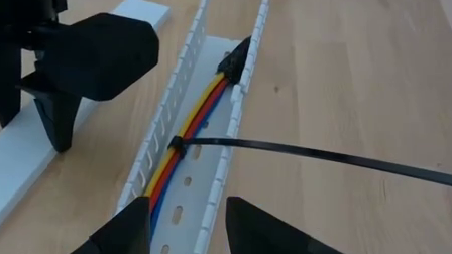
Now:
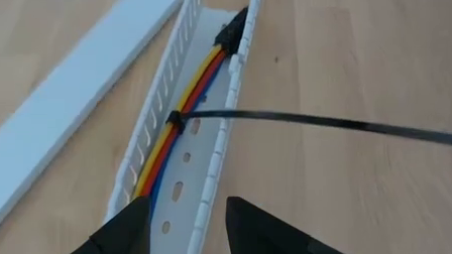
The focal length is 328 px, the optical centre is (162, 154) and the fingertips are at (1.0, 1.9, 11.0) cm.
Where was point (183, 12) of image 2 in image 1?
[188, 43]
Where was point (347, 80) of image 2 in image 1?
[345, 114]
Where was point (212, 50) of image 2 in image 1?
[215, 78]
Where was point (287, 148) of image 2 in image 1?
[285, 178]
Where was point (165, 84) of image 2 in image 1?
[168, 110]
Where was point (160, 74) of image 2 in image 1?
[165, 101]
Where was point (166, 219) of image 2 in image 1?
[166, 242]
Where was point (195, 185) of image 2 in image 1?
[195, 211]
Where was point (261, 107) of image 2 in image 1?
[261, 137]
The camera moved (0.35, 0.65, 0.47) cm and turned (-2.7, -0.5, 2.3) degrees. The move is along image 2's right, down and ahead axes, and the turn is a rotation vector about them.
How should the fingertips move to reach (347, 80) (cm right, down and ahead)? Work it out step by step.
Match in image 1: (345, 114)
Lens distortion: small
Without the rotation = (345, 114) rotated by (2.7, 0.5, -2.3) degrees = (348, 90)
Parallax in y = 90 - 80 = 10 px
Pixels from centre = 90 - 154 = -64 px
Depth = (focal length * move down - pixels from centre * move ahead) / parallax = (328 * 0.65 - (-64) * 0.47) / 10 = (213.2 - (-30.08)) / 10 = 243.28 / 10 = 24.3 cm
Right of the camera: about 13.8 cm
Down from the camera: about -5.6 cm
From the fingertips = (right, down, depth) - fingertips = (13.8, -5.6, 24.3) - (1.0, 1.9, 11.0) = (12.8, -7.5, 13.3) cm
Between the fingers? no
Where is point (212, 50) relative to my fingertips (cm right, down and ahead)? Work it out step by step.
Match in image 1: (215, 78)
Lens distortion: small
Without the rotation = (215, 78) rotated by (2.7, 0.5, -2.3) degrees = (215, 59)
Parallax in y = 59 - 50 = 9 px, too small to triangulate
Depth: about 24.5 cm
Right of the camera = (x - centre x) * depth / focal length = (212 - 162) * 24.5 / 328 = 3.7 cm
Down from the camera = (y - centre y) * depth / focal length = (50 - 154) * 24.5 / 328 = -7.8 cm
From the fingertips = (right, down, depth) - fingertips = (3.7, -7.8, 24.5) - (1.0, 1.9, 11.0) = (2.7, -9.7, 13.5) cm
Between the fingers? no
